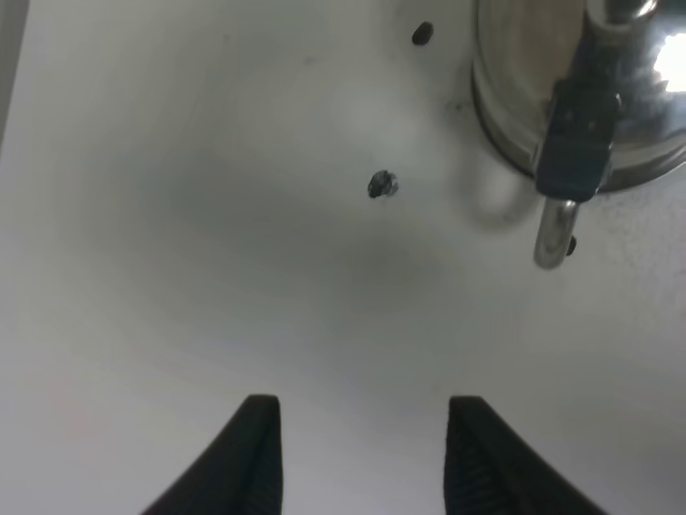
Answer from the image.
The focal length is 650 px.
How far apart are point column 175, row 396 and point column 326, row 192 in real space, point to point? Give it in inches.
5.6 in.
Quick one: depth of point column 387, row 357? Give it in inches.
12.3 in.
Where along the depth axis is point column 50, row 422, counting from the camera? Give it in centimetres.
39.0 cm.
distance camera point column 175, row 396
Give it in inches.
14.0 in.
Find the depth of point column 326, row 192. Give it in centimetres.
31.6 cm.
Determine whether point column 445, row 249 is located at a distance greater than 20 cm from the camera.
Yes.
